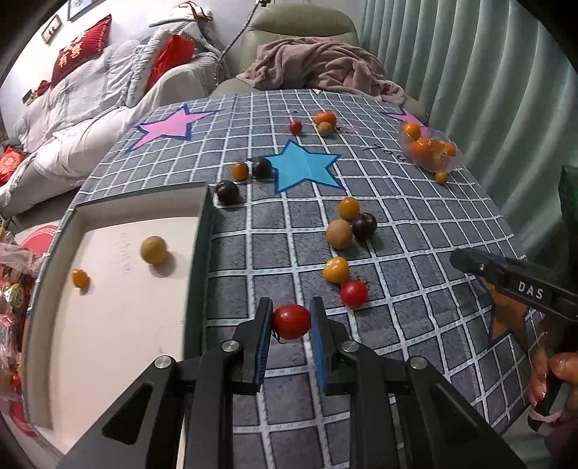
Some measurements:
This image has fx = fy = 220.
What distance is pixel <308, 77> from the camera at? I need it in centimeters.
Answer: 76.8
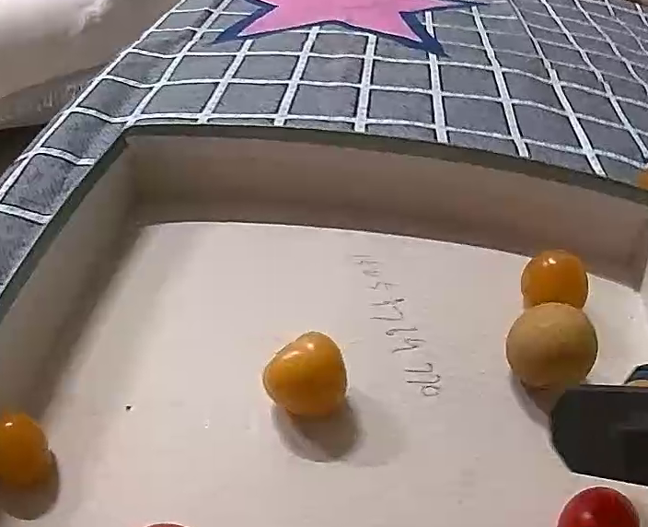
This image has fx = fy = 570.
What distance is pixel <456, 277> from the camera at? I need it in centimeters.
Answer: 19.3
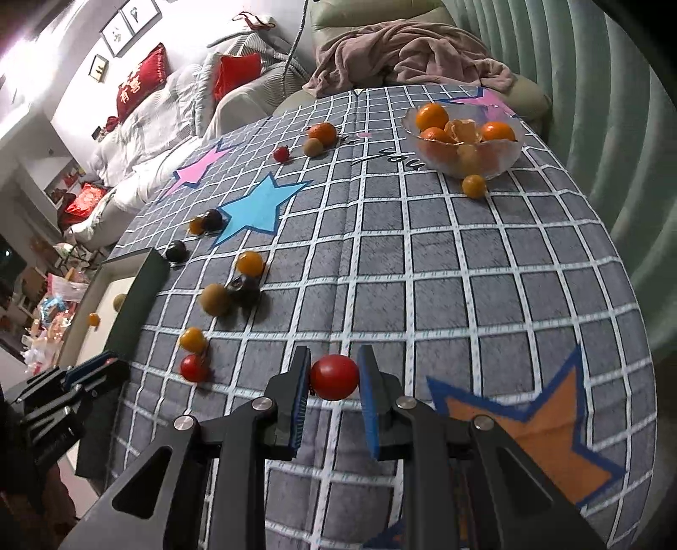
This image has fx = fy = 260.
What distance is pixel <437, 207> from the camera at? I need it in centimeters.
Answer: 19.9
